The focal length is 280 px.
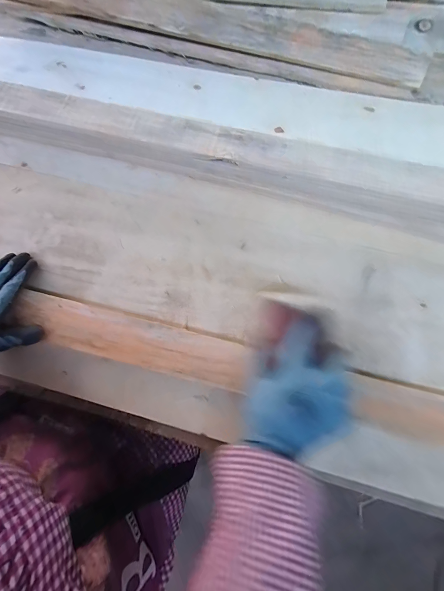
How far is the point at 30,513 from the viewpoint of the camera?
0.226 meters

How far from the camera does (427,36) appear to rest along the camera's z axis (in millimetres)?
493

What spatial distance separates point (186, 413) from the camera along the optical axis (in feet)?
1.252

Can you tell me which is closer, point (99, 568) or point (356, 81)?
point (99, 568)

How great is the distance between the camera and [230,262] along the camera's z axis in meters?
0.424

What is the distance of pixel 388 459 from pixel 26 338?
47.4 centimetres

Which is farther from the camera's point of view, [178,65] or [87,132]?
[178,65]

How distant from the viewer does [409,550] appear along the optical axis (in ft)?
3.118

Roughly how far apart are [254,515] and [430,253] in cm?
41.7

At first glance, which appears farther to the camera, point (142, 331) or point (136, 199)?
point (136, 199)

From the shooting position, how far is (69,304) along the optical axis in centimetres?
36.8

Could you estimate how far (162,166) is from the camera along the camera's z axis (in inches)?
16.23

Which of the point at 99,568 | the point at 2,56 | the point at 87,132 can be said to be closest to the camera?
the point at 99,568

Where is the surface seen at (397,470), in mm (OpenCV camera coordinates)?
(201, 200, 398)

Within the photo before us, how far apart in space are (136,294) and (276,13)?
56.2 centimetres

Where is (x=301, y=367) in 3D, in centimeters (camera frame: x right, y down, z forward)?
(8.4, 7.5, 34.5)

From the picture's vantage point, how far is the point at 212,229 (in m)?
0.427

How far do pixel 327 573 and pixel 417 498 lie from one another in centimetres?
80.7

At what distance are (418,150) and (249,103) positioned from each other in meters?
0.318

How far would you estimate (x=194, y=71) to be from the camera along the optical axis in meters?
0.485

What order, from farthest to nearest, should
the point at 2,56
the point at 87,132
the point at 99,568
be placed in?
1. the point at 2,56
2. the point at 87,132
3. the point at 99,568

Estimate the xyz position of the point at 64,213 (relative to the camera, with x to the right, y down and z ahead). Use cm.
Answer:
(-25.5, -13.4, 39.6)

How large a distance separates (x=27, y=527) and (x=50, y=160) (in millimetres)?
468
